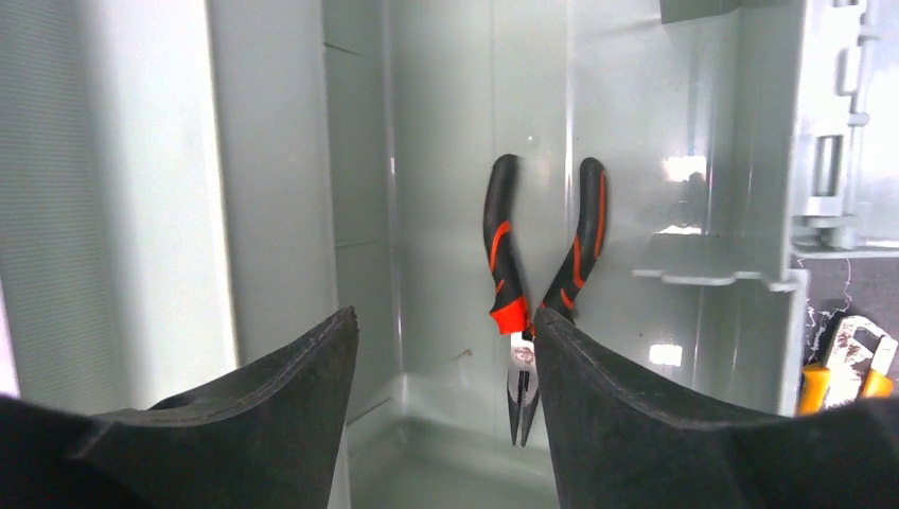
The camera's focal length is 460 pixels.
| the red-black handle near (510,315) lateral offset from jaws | 1.6 inches right |
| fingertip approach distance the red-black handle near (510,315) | 2.1 inches |
